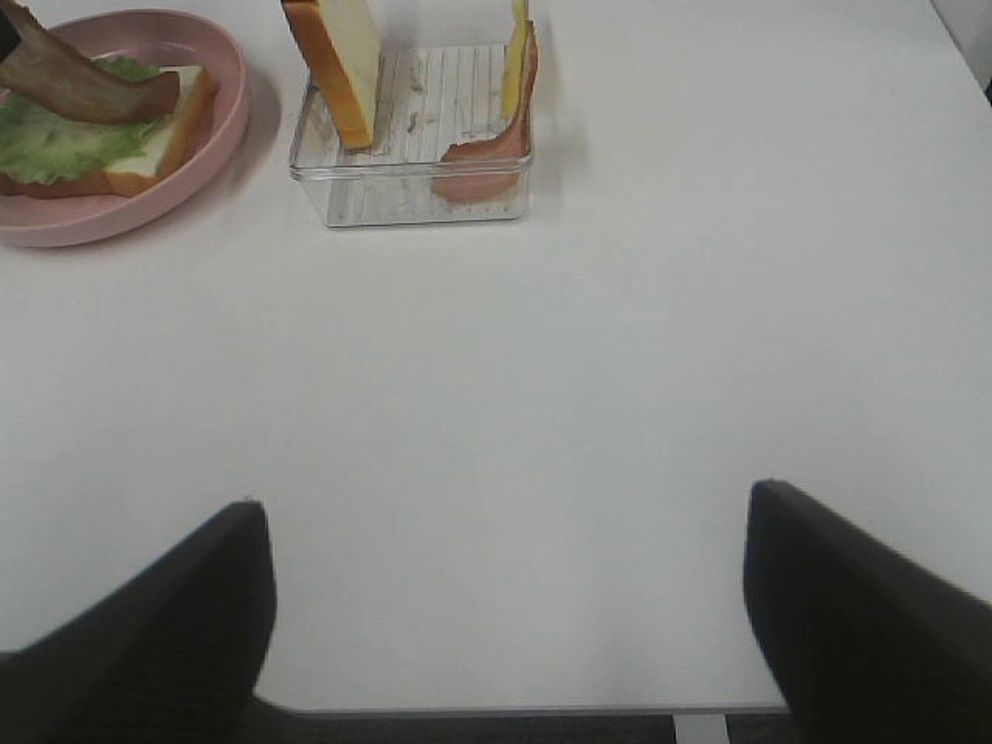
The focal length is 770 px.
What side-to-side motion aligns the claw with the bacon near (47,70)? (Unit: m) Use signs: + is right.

-0.243

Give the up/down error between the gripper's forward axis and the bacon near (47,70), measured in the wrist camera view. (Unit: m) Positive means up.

0.060

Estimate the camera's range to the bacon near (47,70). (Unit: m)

0.437

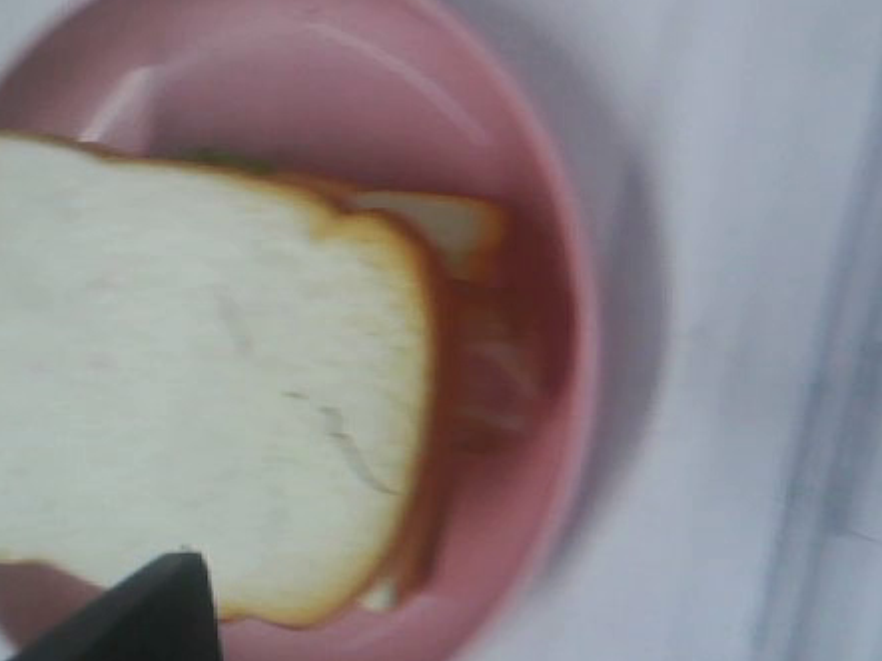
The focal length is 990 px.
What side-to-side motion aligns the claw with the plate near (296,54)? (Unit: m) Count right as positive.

-0.069

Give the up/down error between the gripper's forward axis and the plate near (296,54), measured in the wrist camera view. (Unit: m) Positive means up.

0.049

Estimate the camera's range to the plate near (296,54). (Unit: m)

0.274

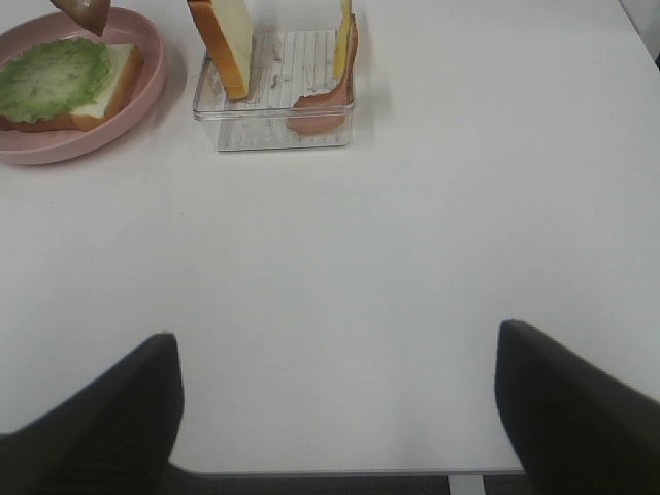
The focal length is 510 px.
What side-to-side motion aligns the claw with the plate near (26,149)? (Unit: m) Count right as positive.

-0.262

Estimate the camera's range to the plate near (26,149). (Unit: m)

0.463

